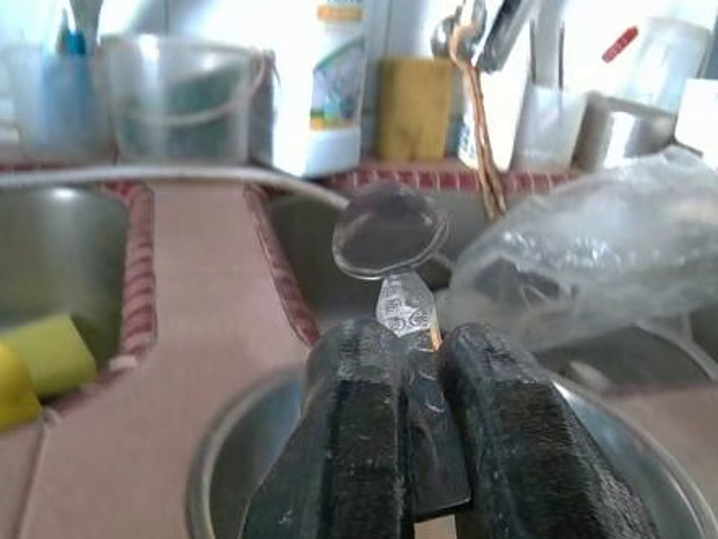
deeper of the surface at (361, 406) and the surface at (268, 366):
the surface at (268, 366)
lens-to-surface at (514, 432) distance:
7 cm
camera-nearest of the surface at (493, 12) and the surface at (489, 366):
the surface at (489, 366)
